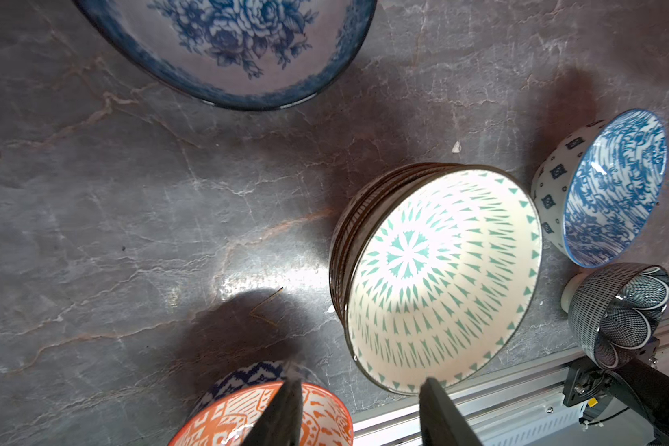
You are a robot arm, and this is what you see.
For the fingertips to be even with the blue-white floral bowl @ (597, 180), the arm must advance 7.7 inches.
Pointing the fingers straight at the blue-white floral bowl @ (597, 180) calls for a shift of 9.0 inches right and 0.6 inches up.
Looking down the gripper's axis, the fingertips are behind the cream lattice bowl @ (432, 295) by 3.6 inches.
Relative to the gripper, the cream lattice bowl @ (432, 295) is on the right.
